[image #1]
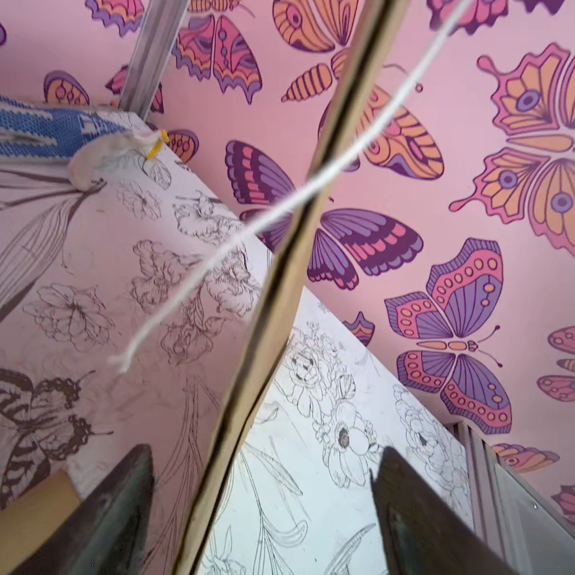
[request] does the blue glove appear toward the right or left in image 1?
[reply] left
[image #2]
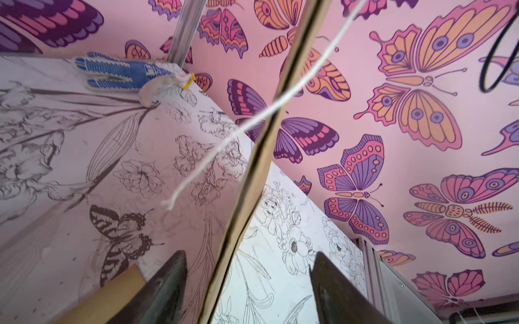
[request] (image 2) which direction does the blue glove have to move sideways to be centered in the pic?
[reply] right
